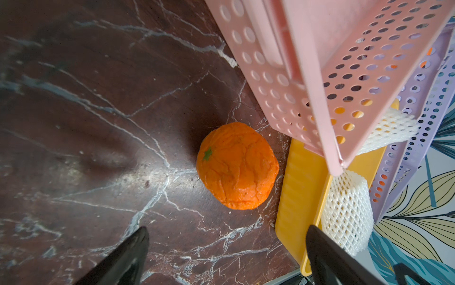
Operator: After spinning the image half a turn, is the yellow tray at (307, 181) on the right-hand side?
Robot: No
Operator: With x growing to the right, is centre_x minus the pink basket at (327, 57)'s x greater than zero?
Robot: No
